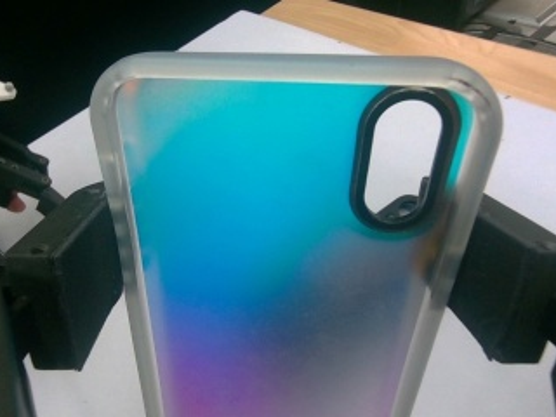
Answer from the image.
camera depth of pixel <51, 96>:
75.6 cm.
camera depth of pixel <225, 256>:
8.5 cm.
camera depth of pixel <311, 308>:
9.2 cm.
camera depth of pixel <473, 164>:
7.7 cm.
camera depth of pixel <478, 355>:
23.2 cm.
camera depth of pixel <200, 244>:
8.4 cm.
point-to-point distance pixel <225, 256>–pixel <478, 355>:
20.9 cm.
